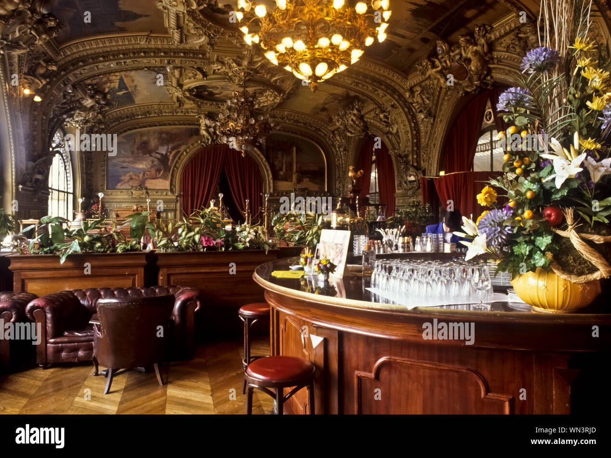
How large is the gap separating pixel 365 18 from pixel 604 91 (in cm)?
351

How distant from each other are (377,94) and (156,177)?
8846mm

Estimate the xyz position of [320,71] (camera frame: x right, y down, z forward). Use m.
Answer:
(0.18, -1.81, 4.45)

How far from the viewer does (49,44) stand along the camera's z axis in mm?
8120

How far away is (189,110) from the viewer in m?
13.6

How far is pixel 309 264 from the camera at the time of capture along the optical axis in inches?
113

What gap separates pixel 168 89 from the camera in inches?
456

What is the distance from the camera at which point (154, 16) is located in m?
7.66

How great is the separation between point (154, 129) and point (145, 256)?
10910 mm

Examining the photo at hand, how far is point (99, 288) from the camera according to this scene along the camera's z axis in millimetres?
4791

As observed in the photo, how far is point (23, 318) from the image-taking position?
401cm

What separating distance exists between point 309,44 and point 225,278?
10.2ft

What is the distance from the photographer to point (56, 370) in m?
3.96

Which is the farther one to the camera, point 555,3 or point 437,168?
point 437,168

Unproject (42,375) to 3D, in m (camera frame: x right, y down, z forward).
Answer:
(-2.61, 1.45, 3.85)

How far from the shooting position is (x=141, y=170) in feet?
47.8

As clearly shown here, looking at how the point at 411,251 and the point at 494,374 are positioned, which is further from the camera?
the point at 411,251

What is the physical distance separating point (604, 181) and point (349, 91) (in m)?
10.7

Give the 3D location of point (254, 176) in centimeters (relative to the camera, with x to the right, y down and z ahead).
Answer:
(-204, -210, 1556)
